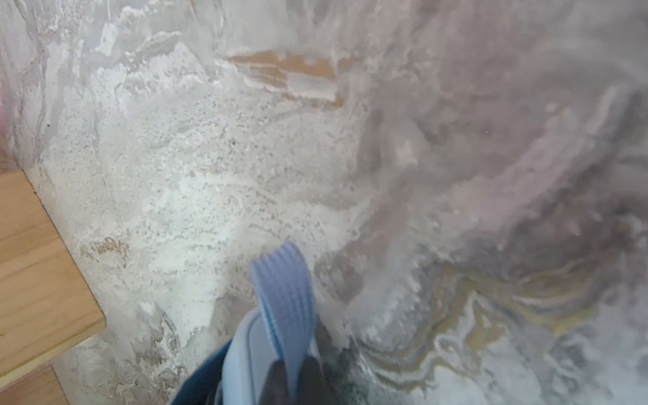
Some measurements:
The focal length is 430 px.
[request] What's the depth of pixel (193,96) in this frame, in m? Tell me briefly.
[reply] Pixel (193,96) has a depth from the camera of 0.16 m.
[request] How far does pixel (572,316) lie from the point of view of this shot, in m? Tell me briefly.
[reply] Seen from the camera, pixel (572,316) lies at a depth of 0.10 m.
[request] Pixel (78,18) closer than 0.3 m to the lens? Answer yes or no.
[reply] yes
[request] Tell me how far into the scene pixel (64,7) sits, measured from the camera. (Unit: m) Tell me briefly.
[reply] The camera is separated from pixel (64,7) by 0.23 m.
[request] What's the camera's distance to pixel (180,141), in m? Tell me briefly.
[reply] Relative to the camera, pixel (180,141) sits at a depth of 0.18 m.
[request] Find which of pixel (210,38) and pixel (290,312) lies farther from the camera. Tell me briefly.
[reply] Looking at pixel (210,38) and pixel (290,312), the one further back is pixel (210,38).
